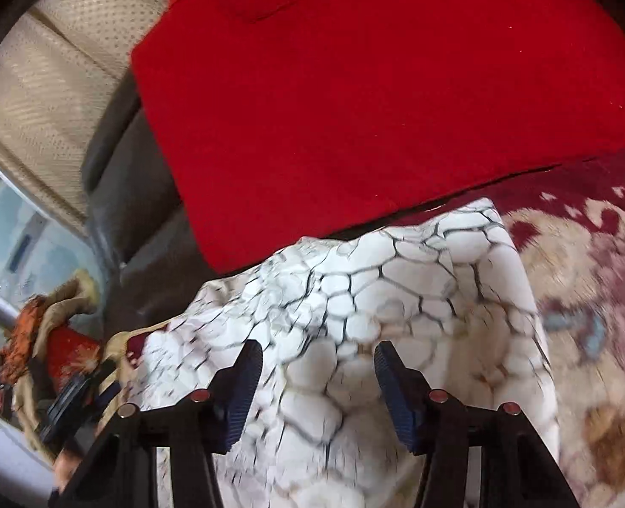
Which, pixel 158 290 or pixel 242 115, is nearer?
pixel 242 115

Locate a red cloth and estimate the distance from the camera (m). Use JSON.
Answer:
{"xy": [374, 103], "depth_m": 0.248}

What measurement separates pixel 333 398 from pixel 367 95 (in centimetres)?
28.7

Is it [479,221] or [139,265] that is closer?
[479,221]

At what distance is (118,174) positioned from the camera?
0.470 metres

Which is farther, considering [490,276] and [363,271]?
[363,271]

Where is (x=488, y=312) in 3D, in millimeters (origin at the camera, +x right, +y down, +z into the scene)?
(92, 29, 114)

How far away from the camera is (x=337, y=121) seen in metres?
0.269

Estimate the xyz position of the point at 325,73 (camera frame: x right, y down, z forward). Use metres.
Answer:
(0.014, -0.210, 0.254)

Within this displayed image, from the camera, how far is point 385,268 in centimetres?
16.6

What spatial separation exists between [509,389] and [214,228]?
1.249ft

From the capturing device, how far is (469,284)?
129mm

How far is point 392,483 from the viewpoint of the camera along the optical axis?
9.3cm

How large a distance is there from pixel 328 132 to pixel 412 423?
28.4 cm

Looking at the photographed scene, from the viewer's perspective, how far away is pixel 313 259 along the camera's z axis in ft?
0.678

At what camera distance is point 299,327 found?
0.189 metres

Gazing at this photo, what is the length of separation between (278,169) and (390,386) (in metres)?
0.279

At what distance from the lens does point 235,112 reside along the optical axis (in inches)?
11.94
